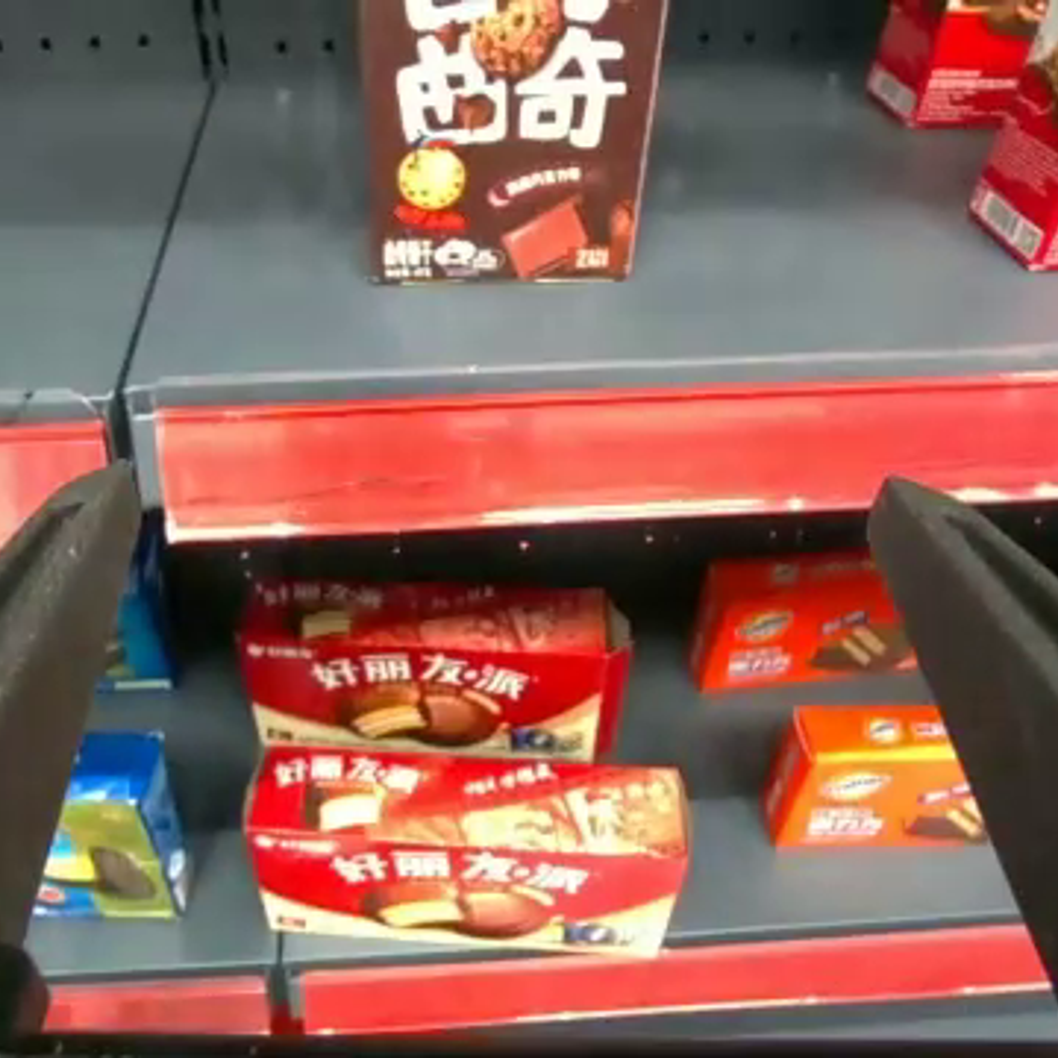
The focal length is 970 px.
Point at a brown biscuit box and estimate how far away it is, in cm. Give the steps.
Pixel: (509, 83)
Edge pixels: (368, 141), (648, 141)
Span in pixels = 648 - 368 = 280 px
Real span ~ 9.0 cm
Distance = focal length * real span / span in pixels = 970 * 9.0 / 280 = 31.2 cm
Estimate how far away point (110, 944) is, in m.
0.60
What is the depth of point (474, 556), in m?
0.75
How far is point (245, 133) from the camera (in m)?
0.46
